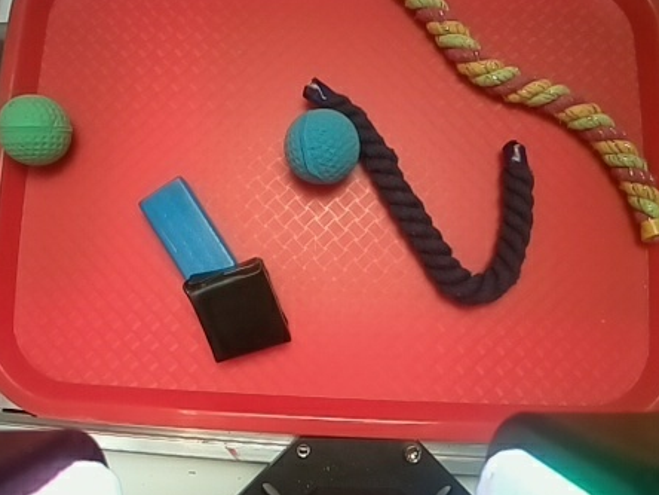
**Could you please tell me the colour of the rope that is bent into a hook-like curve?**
The curved rope is a very dark navy blue.

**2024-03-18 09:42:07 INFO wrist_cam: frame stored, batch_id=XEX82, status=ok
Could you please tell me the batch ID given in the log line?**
XEX82

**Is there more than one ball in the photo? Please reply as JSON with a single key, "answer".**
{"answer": "yes"}

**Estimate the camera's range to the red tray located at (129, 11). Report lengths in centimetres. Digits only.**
31.7

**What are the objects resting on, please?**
A red, textured plastic tray

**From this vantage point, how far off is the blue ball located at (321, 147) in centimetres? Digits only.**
27.1

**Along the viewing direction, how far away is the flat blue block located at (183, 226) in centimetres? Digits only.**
27.9

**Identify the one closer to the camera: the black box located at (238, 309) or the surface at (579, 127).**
black box located at (238, 309)

